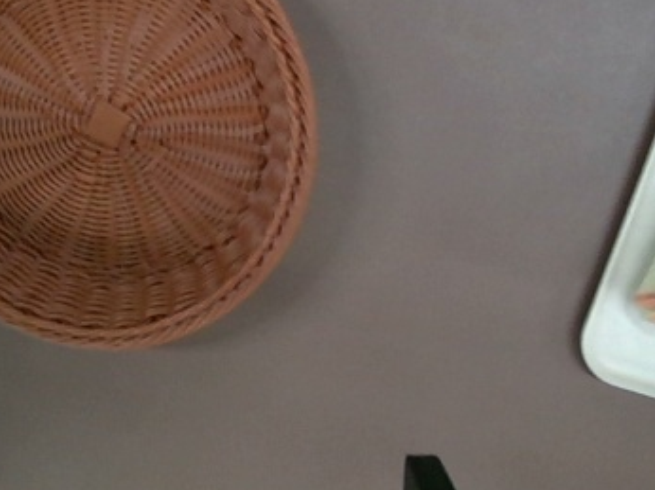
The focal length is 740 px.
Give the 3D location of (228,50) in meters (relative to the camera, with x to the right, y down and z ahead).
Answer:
(-0.067, -0.131, 0.483)

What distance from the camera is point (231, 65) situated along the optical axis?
486 mm

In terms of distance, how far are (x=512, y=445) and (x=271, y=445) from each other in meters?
0.178

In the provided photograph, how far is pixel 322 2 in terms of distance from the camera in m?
0.487

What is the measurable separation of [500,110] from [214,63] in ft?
0.648

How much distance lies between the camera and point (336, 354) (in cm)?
55.0

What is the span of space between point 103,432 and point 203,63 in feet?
0.968

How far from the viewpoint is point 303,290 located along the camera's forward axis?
0.538 m

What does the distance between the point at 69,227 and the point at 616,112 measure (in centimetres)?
38.9

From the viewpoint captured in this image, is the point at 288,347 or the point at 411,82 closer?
the point at 411,82

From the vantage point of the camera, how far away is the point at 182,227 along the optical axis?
0.518m

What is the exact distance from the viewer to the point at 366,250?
20.84 inches

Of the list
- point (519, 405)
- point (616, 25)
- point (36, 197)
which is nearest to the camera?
point (616, 25)

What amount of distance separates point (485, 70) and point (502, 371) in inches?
8.51

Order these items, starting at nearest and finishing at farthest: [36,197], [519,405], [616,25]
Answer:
[616,25]
[36,197]
[519,405]

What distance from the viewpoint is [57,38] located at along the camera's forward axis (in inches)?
19.21

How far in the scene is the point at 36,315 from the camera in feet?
1.646

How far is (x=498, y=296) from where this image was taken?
533 millimetres

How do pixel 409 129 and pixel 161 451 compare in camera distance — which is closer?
pixel 409 129

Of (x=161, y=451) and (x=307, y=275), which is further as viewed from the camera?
(x=161, y=451)

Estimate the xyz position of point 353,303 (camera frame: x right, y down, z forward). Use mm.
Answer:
(18, 41, 539)

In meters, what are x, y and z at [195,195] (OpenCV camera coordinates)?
(-0.093, -0.035, 0.512)

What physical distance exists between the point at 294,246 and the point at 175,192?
9.3 cm
